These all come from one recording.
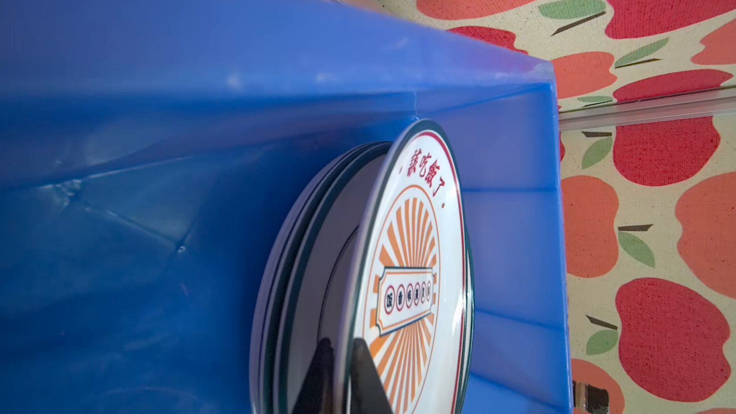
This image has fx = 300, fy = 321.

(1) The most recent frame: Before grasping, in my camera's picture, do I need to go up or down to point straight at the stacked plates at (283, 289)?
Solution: up
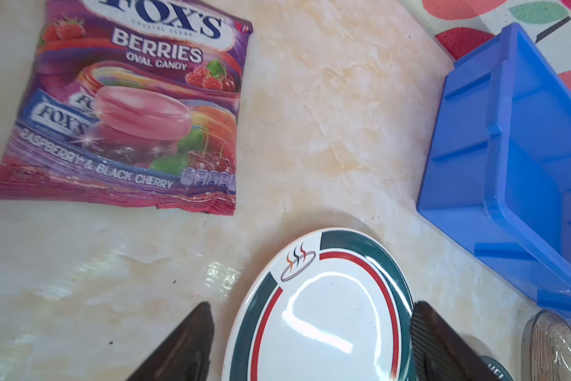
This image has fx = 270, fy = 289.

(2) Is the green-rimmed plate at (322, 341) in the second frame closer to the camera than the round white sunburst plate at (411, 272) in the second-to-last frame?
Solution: no
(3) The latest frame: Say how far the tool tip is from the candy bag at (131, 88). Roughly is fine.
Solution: 17 centimeters
